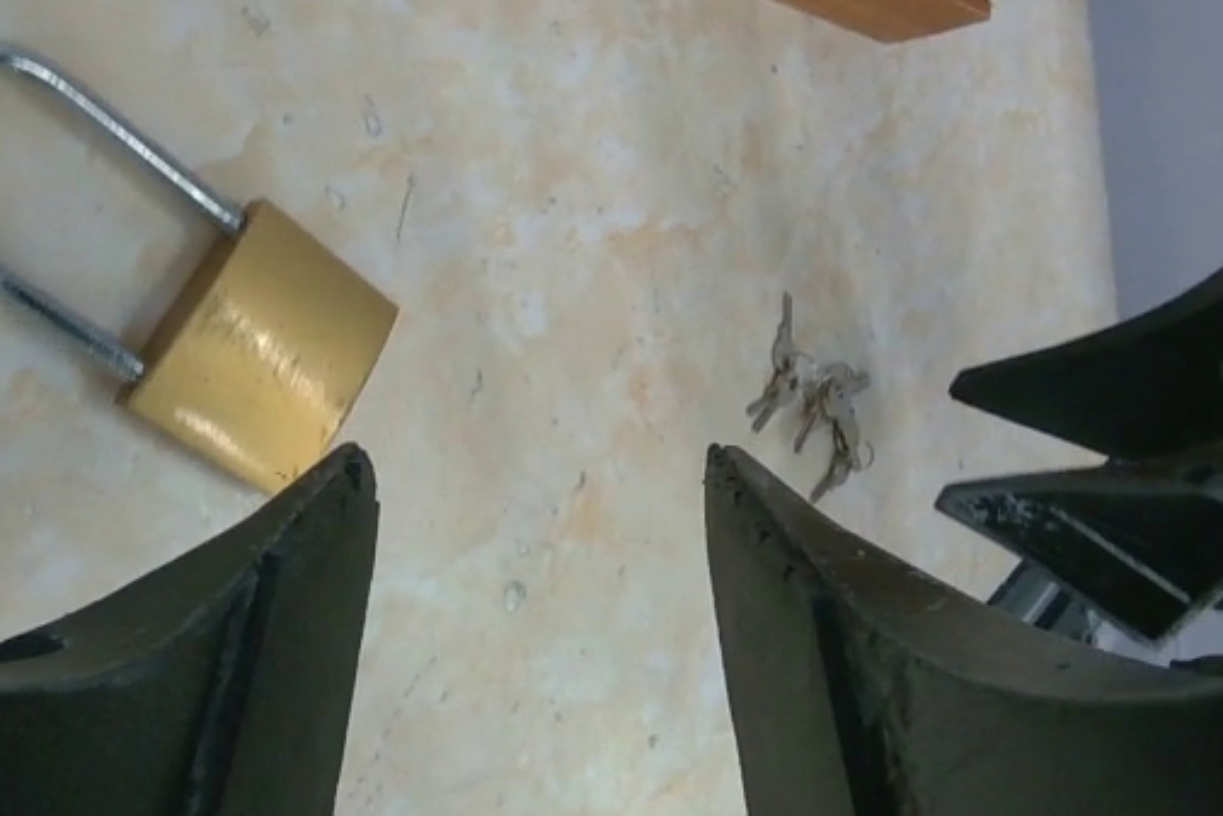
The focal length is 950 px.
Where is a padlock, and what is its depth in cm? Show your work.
Pixel: (250, 371)
Endpoints: (60, 330), (170, 159)
Apparent size = √((170 − 60)² + (330 − 159)²) = 203 px
Physical size ≈ 4.5 cm
Depth = focal length × physical size ÷ apparent size = 950 × 4.5 ÷ 203 = 21.1 cm
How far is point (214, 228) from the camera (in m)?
0.22
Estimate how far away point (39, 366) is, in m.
0.20
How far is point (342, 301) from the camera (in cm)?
22.7
